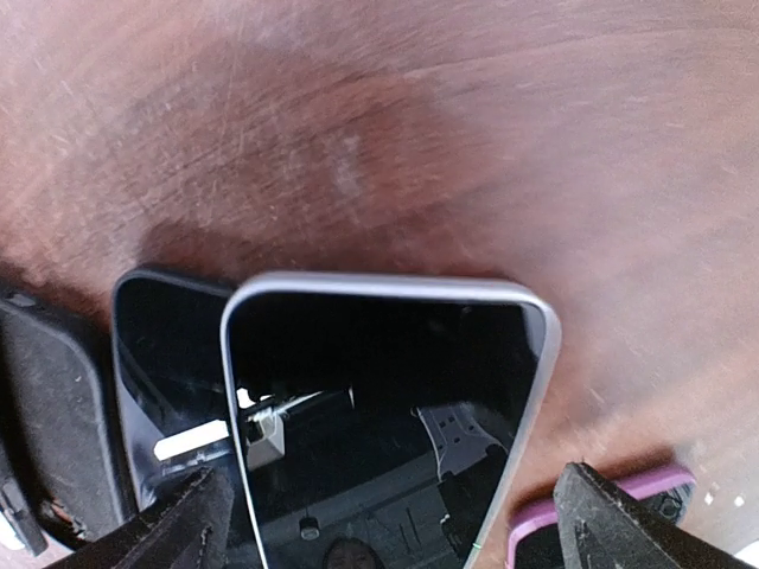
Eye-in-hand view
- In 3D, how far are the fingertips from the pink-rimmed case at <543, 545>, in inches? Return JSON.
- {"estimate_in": 2.5}
